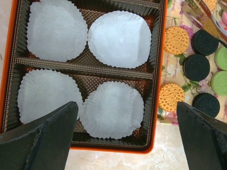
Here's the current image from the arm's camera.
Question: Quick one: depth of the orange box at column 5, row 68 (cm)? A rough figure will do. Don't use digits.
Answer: Twenty-one centimetres.

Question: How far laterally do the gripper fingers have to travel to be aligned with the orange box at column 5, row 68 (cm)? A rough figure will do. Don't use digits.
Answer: Left fifteen centimetres.

